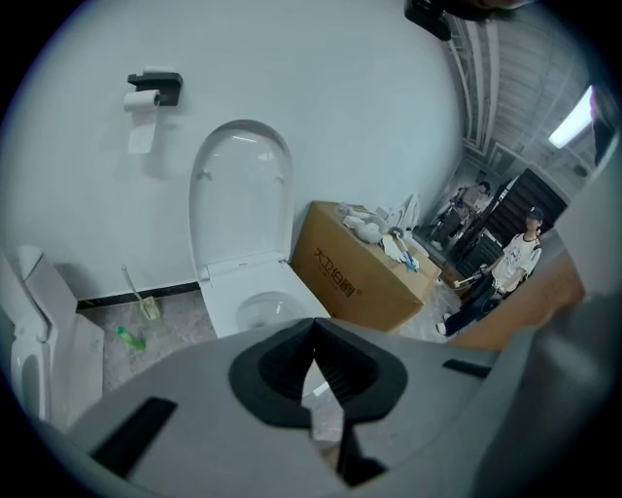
Between the point at 371,167 and the point at 255,232, the object deeper in the scene is the point at 371,167.
The range from the camera to the point at 235,331 is 41 cm.
Along the camera's viewing axis, the point at 178,261 is 63 cm out.
